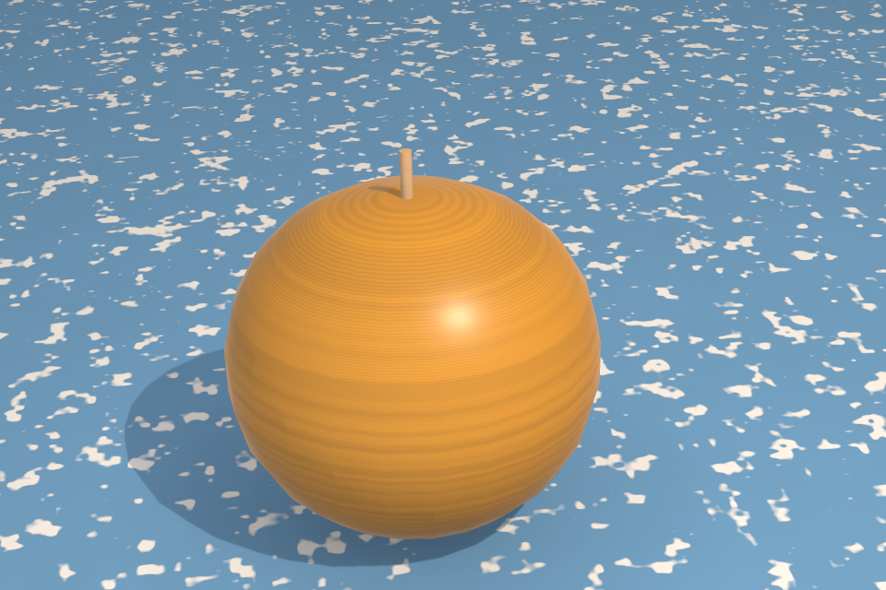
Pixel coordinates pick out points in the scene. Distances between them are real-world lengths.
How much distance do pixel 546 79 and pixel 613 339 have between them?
0.681 feet

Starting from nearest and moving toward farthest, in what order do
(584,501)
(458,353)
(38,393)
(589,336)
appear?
(458,353)
(589,336)
(584,501)
(38,393)

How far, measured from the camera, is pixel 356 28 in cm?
66.6

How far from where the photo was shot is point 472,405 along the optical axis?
0.300m

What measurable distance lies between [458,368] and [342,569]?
0.060 metres

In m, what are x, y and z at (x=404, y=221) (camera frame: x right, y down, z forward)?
(-0.008, -0.015, 0.312)

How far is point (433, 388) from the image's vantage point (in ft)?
0.977

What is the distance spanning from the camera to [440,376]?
0.298m

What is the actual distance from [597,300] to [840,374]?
0.073 meters

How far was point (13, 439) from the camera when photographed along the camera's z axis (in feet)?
1.249

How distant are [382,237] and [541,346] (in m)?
0.038

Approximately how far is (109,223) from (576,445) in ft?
0.714

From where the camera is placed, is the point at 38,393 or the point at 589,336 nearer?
the point at 589,336

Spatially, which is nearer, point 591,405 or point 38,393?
point 591,405

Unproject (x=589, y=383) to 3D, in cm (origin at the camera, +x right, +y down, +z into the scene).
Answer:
(3.0, 1.8, 32.2)

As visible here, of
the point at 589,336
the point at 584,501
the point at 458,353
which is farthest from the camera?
the point at 584,501

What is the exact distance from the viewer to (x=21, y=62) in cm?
63.7

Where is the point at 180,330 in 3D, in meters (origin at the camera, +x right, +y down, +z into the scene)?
(-0.072, 0.010, 0.428)

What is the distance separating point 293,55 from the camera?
635 mm

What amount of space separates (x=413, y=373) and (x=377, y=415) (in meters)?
0.011

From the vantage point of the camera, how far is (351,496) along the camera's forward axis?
0.311m

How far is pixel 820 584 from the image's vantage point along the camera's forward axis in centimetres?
32.3
